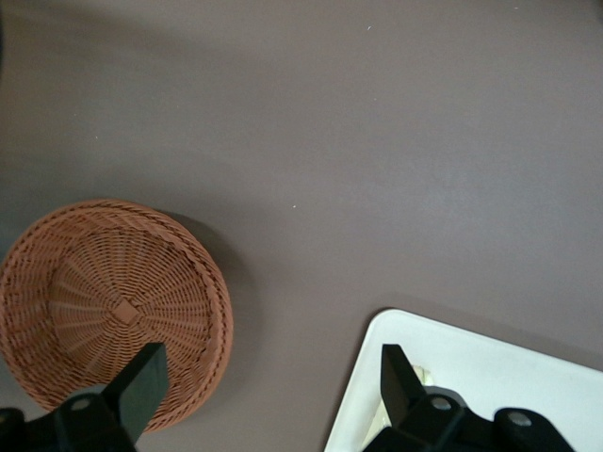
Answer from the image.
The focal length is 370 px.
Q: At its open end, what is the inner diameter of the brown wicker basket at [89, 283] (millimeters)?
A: approx. 265mm
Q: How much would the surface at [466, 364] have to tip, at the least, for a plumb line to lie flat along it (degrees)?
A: approx. 90°
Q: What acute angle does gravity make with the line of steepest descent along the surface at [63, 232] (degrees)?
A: approx. 33°
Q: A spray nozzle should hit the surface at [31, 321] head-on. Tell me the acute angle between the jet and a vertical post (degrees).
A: approx. 58°
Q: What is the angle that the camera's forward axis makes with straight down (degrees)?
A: approx. 6°
